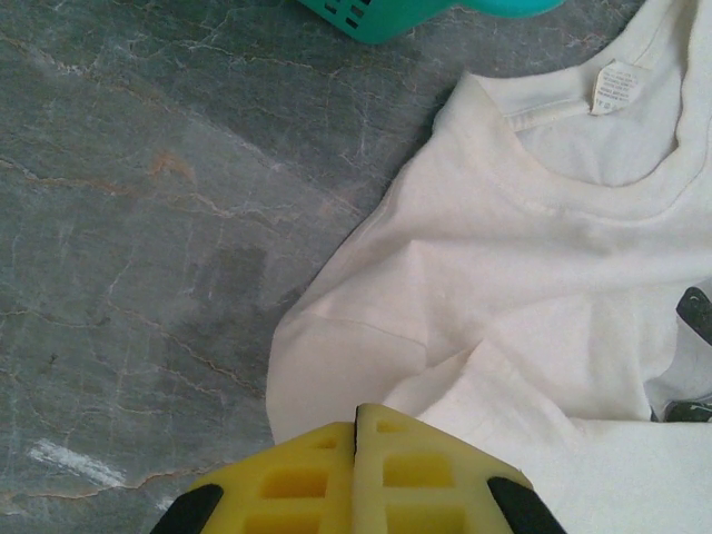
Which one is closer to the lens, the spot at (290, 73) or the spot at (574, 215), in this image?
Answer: The nearer one is the spot at (290, 73).
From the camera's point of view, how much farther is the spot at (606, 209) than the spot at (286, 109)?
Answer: by 4.8 cm
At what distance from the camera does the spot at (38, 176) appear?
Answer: It's roughly 17.5 cm from the lens.
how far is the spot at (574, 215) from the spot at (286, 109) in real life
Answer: They're about 16.7 cm apart.
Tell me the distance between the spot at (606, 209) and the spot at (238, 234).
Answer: Looks like 20.5 cm.
